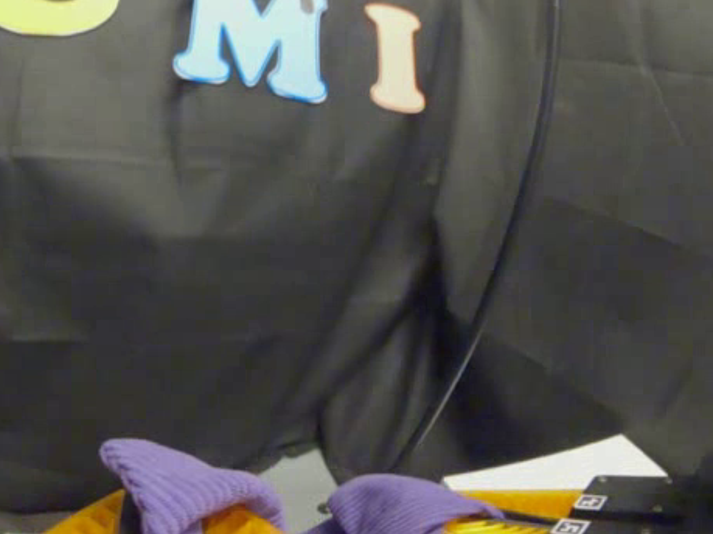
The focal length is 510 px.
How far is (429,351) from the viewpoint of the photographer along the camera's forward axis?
125.8 centimetres

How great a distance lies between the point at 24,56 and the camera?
59.0cm

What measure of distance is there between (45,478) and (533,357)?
3.848 feet

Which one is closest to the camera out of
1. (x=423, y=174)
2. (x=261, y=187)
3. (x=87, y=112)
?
(x=87, y=112)

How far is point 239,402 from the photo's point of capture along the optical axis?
40.07 inches

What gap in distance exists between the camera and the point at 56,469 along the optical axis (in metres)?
0.828

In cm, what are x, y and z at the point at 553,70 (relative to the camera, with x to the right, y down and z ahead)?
(25.9, -24.2, 51.9)

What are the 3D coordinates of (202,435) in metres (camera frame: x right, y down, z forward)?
(-0.306, 0.423, 0.995)

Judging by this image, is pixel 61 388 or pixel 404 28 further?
pixel 404 28

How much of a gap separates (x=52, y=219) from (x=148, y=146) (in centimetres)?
21.0

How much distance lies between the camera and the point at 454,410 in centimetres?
130.8

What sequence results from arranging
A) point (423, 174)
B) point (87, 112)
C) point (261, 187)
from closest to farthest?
point (87, 112), point (261, 187), point (423, 174)

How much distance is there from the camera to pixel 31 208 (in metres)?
0.651

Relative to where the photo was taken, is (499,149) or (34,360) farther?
(499,149)

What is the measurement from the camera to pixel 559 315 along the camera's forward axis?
1.159 m

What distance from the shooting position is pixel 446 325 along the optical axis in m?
1.224

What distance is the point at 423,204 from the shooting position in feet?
3.742

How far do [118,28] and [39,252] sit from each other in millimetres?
456

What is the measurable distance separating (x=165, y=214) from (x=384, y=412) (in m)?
0.821

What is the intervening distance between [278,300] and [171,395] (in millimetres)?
299

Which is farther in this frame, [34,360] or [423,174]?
[423,174]

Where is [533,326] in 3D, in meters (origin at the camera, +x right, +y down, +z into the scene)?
(0.463, 0.167, 1.202)

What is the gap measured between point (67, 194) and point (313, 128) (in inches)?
18.38
